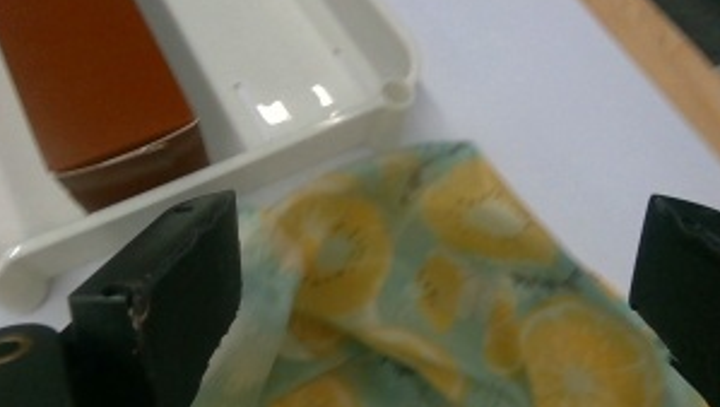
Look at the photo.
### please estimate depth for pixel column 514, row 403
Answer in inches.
6.9 inches

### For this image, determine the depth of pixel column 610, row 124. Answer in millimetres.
287 millimetres

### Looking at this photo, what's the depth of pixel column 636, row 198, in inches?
10.6 inches

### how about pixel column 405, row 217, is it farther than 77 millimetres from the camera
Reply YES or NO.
YES

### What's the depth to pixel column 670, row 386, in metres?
0.144 metres

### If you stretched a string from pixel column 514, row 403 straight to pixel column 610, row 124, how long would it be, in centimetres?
18.2 centimetres

